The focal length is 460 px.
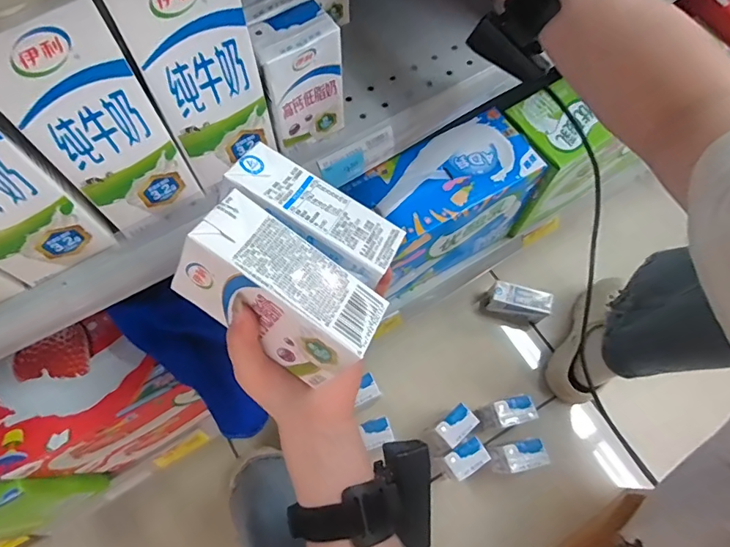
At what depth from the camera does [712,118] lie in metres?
0.305

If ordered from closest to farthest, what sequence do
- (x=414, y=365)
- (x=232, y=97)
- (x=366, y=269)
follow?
(x=366, y=269) → (x=232, y=97) → (x=414, y=365)

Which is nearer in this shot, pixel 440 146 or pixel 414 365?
pixel 440 146

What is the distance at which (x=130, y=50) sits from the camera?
0.266 meters

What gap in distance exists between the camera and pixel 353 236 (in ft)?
0.875

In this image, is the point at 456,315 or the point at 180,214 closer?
the point at 180,214

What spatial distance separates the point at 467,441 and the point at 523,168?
42.0 centimetres

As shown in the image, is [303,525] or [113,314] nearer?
[303,525]

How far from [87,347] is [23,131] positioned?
0.287m

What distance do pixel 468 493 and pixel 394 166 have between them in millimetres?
555

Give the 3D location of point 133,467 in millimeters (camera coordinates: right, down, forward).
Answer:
(-329, 275, 646)

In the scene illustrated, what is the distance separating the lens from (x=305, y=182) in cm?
27.7

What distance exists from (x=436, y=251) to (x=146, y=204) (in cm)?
41.3

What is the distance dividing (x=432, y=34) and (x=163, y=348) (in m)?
0.425

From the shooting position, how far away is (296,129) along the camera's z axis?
399mm

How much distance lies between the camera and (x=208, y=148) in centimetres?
35.5

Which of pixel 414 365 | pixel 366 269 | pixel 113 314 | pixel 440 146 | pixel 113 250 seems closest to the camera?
pixel 366 269

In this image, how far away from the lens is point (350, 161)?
1.427ft

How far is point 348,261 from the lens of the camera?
265mm

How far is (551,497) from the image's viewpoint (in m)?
0.753

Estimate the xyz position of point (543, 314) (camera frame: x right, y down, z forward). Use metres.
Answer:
(0.320, 0.073, 0.854)

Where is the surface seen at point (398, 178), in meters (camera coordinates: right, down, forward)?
(0.042, -0.122, 0.597)

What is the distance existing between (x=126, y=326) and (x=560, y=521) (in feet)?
2.291
